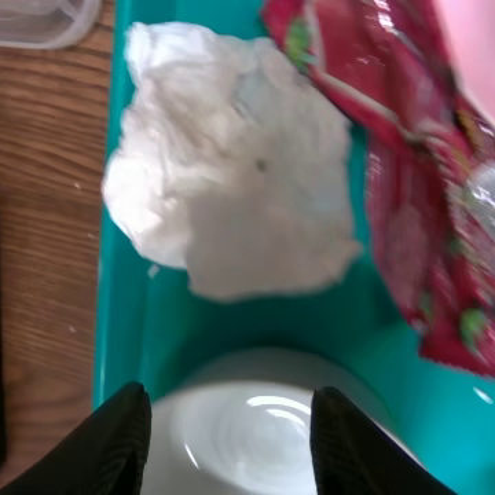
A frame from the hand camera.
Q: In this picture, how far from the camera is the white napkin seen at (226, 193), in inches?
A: 5.5 in
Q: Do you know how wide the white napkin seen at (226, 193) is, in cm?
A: 7.2 cm
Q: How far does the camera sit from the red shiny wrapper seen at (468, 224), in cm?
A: 11.2 cm
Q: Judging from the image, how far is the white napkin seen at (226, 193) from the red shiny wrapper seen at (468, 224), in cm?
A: 6.9 cm
